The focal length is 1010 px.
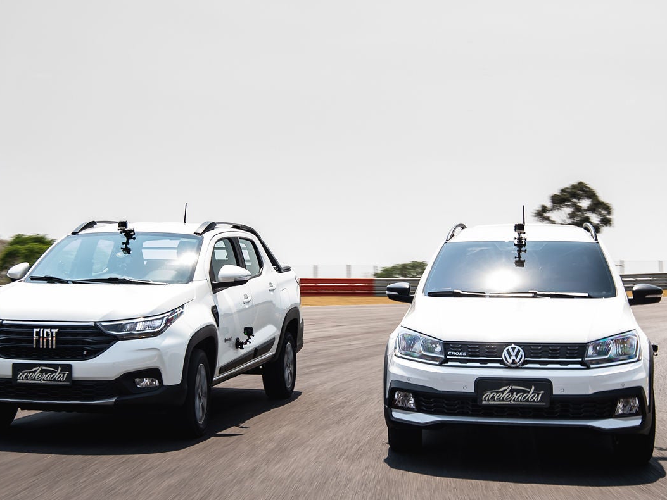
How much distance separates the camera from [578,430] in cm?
696

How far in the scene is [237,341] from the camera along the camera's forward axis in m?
9.62

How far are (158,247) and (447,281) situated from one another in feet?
9.26

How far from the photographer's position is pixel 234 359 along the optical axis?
9.50 metres

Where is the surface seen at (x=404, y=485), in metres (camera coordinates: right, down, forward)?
(0.46, 1.54, 6.62)

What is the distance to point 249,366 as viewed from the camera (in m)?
9.98

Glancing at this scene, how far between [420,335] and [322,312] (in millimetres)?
23502

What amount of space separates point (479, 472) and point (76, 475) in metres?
2.76

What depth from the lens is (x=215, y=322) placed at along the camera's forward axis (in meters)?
8.97

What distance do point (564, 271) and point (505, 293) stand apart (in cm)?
67

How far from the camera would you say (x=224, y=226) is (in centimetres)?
1039

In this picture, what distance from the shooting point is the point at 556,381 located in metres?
6.87

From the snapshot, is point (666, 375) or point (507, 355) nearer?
point (507, 355)

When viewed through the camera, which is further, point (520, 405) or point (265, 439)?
point (265, 439)

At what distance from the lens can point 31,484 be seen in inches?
259

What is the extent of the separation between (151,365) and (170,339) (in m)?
0.29

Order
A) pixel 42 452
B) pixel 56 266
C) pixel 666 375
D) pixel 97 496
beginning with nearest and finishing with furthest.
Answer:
pixel 97 496, pixel 42 452, pixel 56 266, pixel 666 375

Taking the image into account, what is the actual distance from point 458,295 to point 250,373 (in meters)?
2.83

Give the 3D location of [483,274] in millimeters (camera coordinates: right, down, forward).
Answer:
(1268, 207, 8485)

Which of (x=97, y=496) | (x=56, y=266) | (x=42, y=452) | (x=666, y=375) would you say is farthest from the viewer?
(x=666, y=375)

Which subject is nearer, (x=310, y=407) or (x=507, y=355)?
(x=507, y=355)

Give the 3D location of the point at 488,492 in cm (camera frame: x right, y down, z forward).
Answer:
(99, 154, 643)

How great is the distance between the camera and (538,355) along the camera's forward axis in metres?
6.98
